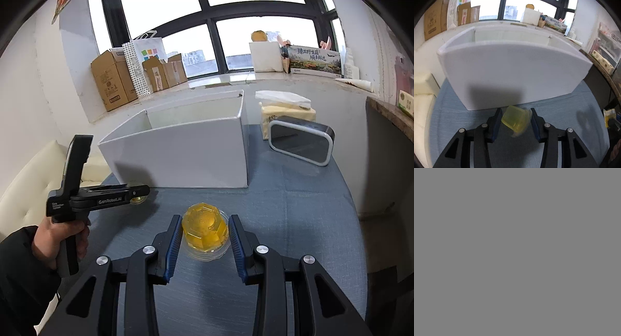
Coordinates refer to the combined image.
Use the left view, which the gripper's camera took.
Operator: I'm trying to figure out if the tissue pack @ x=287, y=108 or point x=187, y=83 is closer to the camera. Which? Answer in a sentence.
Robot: The nearer one is the tissue pack @ x=287, y=108.
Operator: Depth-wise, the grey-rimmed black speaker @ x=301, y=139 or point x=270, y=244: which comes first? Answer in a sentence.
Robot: Point x=270, y=244 is closest.
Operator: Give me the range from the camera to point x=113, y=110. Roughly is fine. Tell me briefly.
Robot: About 32 inches.
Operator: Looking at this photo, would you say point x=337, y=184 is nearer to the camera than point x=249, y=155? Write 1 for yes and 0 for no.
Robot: 1
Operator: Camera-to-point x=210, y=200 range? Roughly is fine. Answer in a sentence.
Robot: It's about 10 inches away.
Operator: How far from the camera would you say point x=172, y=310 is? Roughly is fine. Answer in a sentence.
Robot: That's 5 inches.
